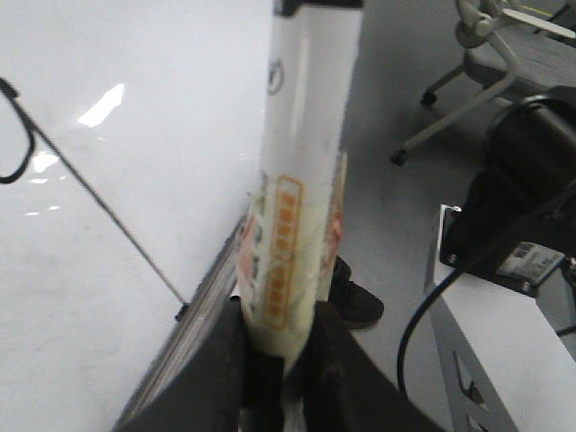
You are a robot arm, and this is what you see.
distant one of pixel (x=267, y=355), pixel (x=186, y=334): pixel (x=186, y=334)
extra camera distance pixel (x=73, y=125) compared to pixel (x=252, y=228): 13.0 centimeters
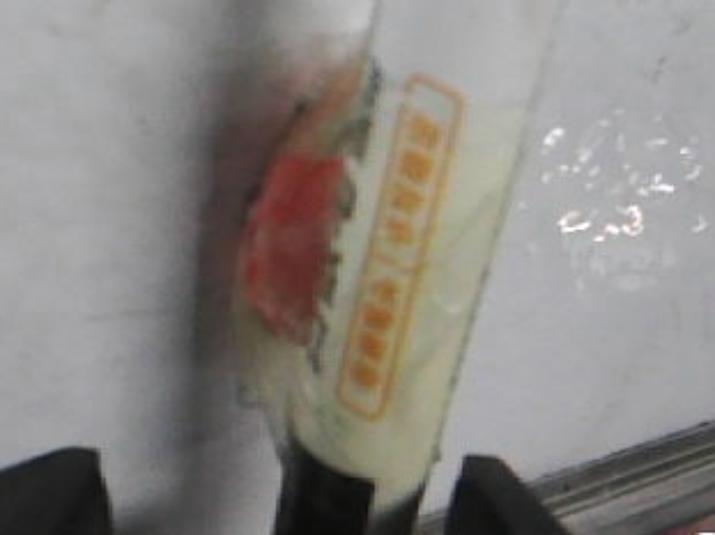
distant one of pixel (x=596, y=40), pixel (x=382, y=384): pixel (x=596, y=40)
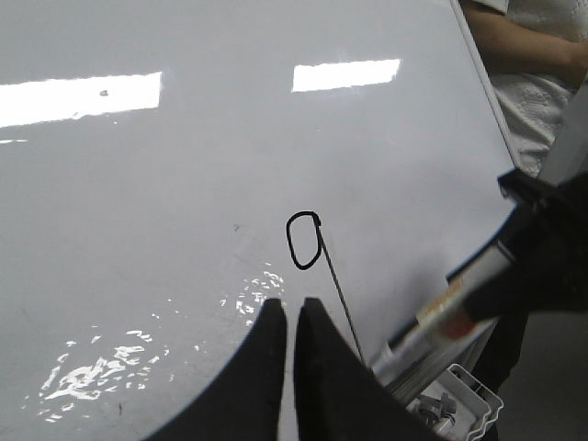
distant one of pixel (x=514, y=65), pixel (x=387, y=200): pixel (x=514, y=65)
